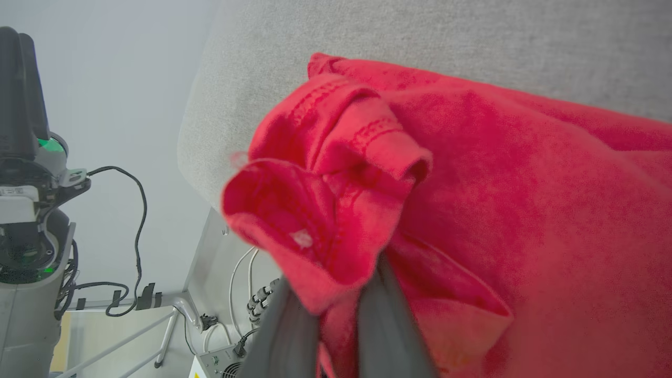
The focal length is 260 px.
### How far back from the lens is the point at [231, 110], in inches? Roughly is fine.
14 in

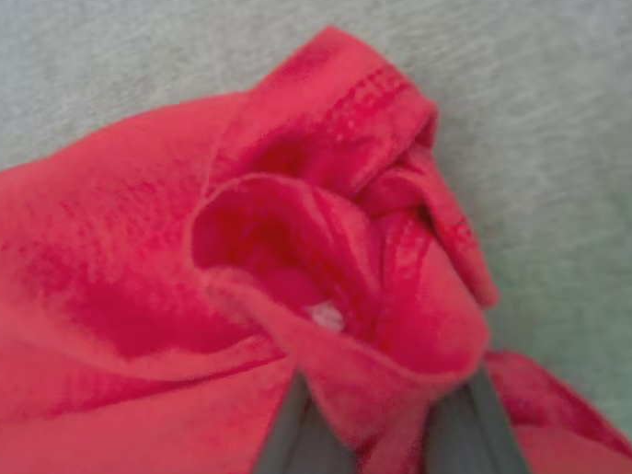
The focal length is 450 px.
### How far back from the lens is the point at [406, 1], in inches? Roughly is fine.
4 in

